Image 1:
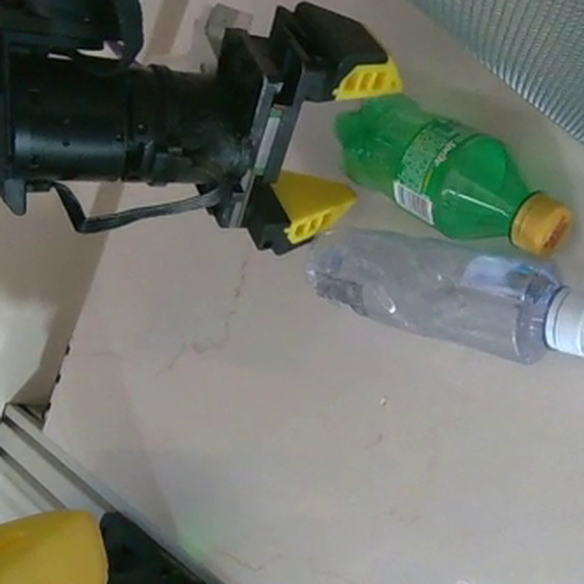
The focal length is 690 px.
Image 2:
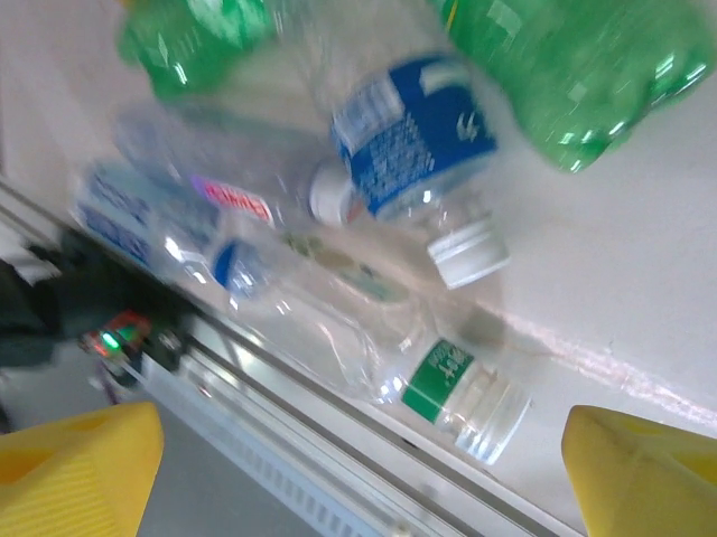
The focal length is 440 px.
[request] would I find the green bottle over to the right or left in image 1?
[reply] right
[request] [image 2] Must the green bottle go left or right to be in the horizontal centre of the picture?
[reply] right
